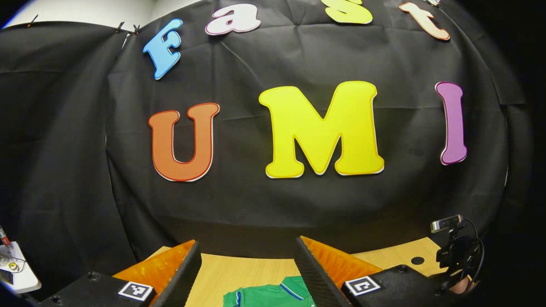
Judging from the image, how far is point (304, 39) from point (237, 43)? I need it in centimetres.
Approximately 19.8 cm
Please report the distance between the lens and point (304, 39). I need it in centimetres.
Approximately 41.4 cm
how far away is point (286, 103) from the camera in this shot
I need it in centimetres.
Approximately 43.8 cm
What's the range from the camera to point (299, 39)? I need it in centimetres.
Approximately 41.6 cm
